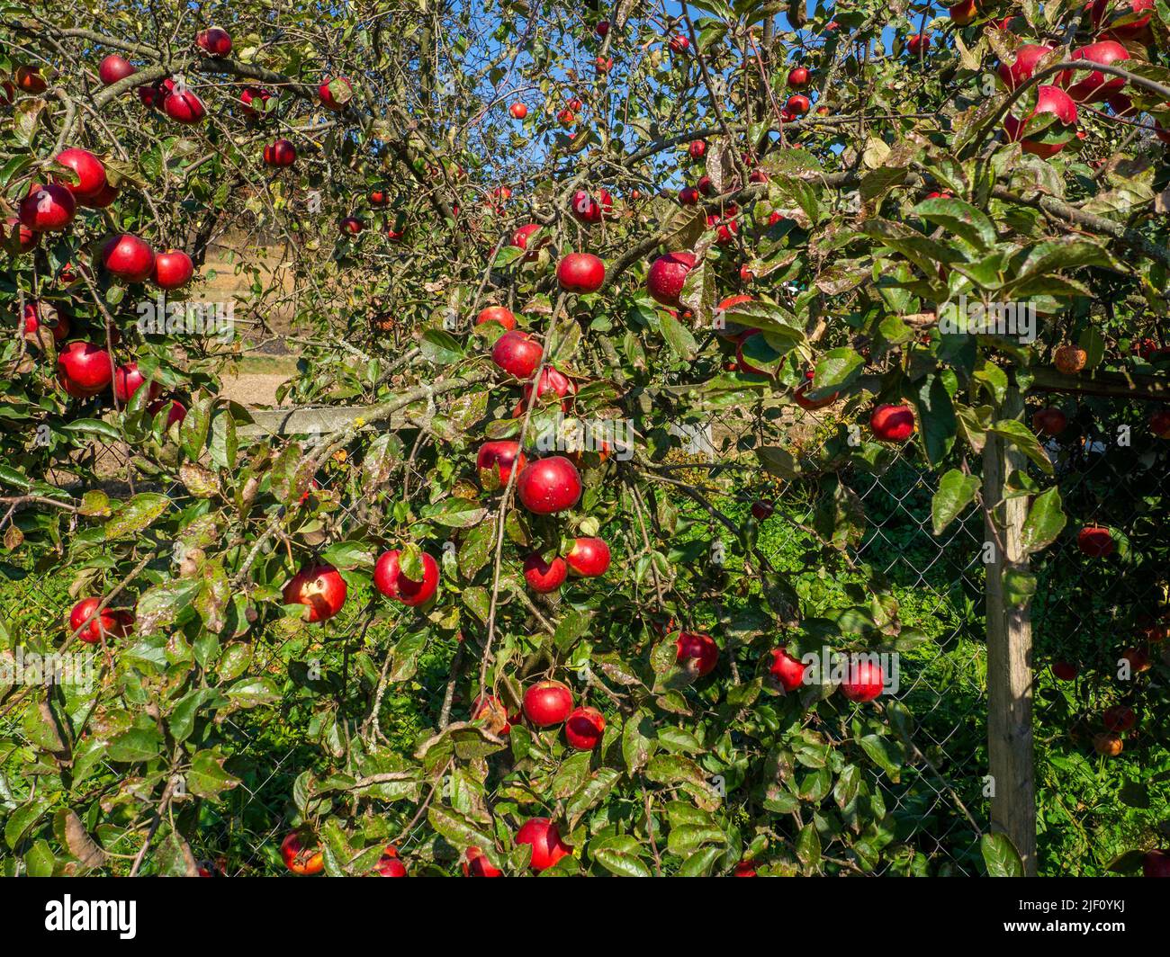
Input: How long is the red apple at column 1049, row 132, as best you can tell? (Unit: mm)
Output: Roughly 70 mm.
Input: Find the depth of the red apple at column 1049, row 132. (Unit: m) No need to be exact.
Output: Roughly 1.09 m.
